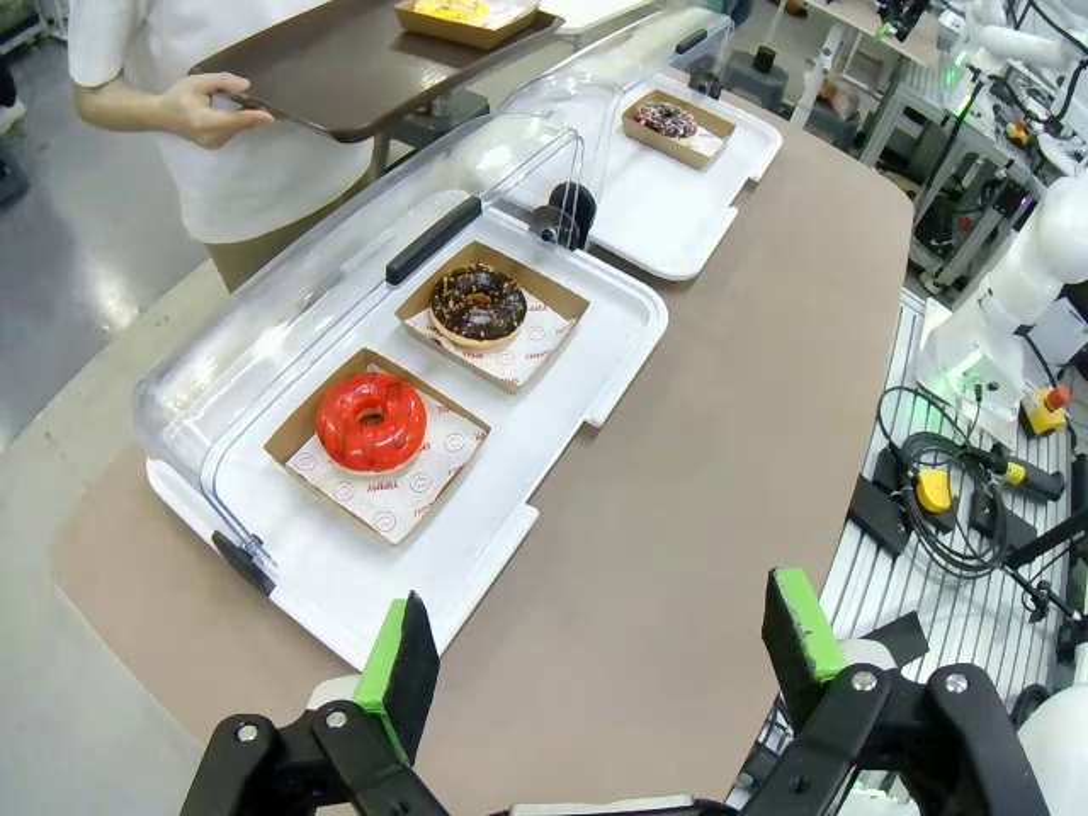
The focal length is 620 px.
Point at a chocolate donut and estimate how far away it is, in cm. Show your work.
Location: (478, 305)
Edges: (430, 305), (526, 305)
Span in the image = 526 - 430 = 96 px
Actual span ≈ 9.2 cm
Depth = focal length · actual span / span in the image = 620 · 9.2 / 96 = 59.4 cm
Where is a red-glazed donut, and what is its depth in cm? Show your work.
Location: (371, 417)
Edges: (317, 422), (425, 422)
Span in the image = 425 - 317 = 108 px
Actual span ≈ 9.1 cm
Depth = focal length · actual span / span in the image = 620 · 9.1 / 108 = 52.2 cm
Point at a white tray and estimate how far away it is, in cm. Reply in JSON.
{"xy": [337, 573], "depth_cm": 45.2}
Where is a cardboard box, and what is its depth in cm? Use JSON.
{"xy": [711, 123], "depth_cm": 84.8}
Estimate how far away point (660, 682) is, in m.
0.449
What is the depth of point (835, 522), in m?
0.547
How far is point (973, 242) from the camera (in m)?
1.845
